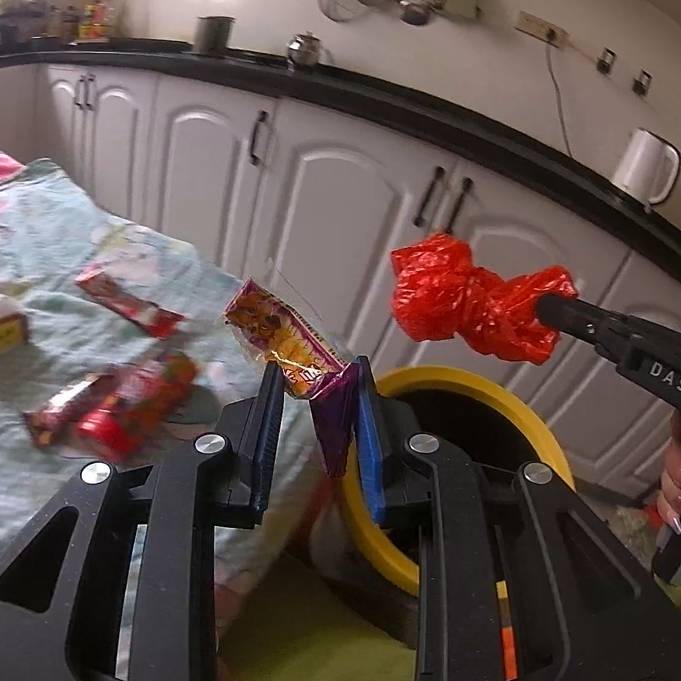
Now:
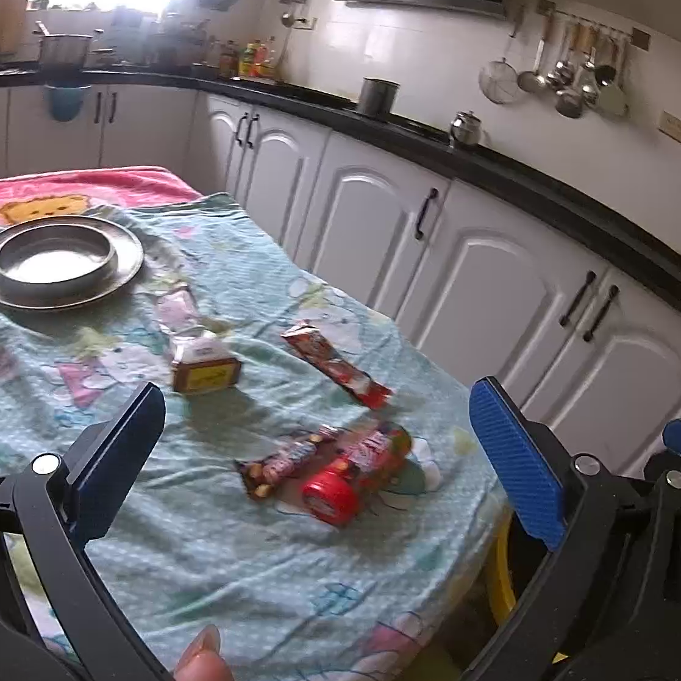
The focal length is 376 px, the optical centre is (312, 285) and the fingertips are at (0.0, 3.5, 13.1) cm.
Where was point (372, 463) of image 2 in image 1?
[142, 393]
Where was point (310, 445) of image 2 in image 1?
[86, 385]
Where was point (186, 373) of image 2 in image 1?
out of view
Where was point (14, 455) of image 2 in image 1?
out of view
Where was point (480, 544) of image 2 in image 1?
[296, 471]
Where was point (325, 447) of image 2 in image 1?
[104, 385]
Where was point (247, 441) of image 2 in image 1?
[36, 392]
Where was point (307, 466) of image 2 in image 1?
[84, 407]
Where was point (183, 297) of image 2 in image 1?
out of view
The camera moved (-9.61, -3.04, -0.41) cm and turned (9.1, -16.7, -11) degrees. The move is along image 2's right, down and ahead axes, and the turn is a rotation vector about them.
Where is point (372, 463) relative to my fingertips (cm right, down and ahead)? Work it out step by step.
In image 1: (142, 393)
Lens distortion: too large to triangulate
Estimated depth ≈ 22.5 cm
Right of the camera ≈ 4.0 cm
Down from the camera ≈ 11.7 cm
From the fingertips = (right, down, depth) − fingertips = (4.0, 11.7, 22.5) − (0.0, 3.5, 13.1) = (4.0, 8.2, 9.4) cm
Would closing now pinch that exact spot? no
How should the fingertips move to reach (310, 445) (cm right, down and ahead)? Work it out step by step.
In image 1: (86, 385)
Lens distortion: too large to triangulate
Estimated depth ≈ 23.5 cm
Right of the camera ≈ -0.1 cm
Down from the camera ≈ 10.7 cm
From the fingertips = (right, down, depth) − fingertips = (-0.1, 10.7, 23.5) − (0.0, 3.5, 13.1) = (-0.1, 7.2, 10.4) cm
Would closing now pinch that exact spot? no
